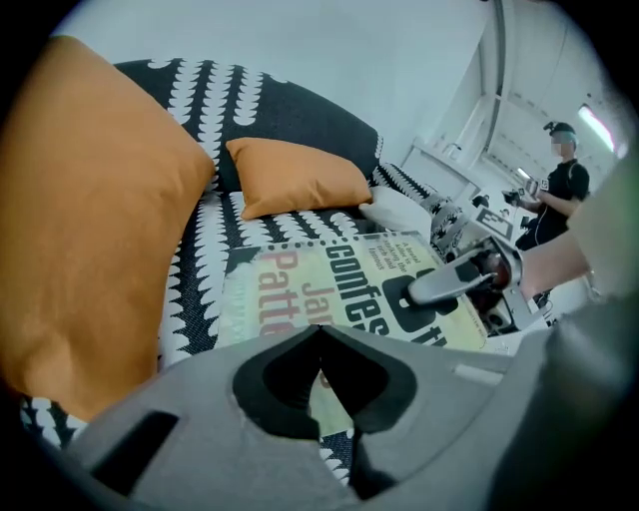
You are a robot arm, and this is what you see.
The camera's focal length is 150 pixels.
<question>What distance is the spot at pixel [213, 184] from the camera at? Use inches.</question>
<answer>approximately 11.1 in</answer>
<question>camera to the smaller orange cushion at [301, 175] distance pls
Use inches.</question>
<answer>approximately 10.3 in</answer>
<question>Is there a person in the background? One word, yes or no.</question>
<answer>Yes</answer>
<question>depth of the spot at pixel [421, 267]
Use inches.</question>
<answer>approximately 5.4 in</answer>
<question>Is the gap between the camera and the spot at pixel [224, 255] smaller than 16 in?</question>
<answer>yes</answer>
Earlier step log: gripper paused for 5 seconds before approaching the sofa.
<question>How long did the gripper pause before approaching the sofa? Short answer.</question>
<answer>5 seconds</answer>
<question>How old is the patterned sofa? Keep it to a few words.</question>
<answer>Can't tell from the photo.</answer>
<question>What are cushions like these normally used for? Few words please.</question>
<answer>Comfort and support when sitting.</answer>
